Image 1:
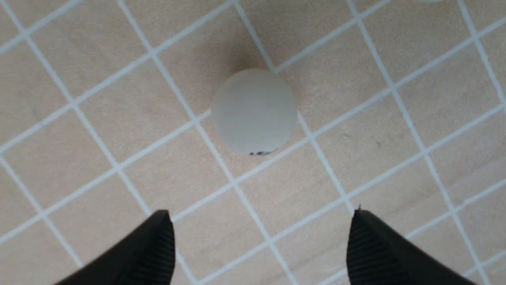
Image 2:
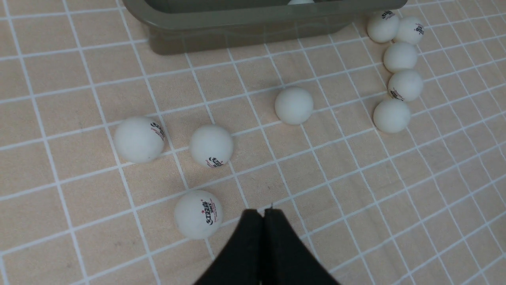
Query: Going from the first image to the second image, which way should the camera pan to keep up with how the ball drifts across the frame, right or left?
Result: left
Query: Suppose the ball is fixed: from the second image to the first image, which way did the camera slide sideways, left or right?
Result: left
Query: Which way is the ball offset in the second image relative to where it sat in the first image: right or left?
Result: left
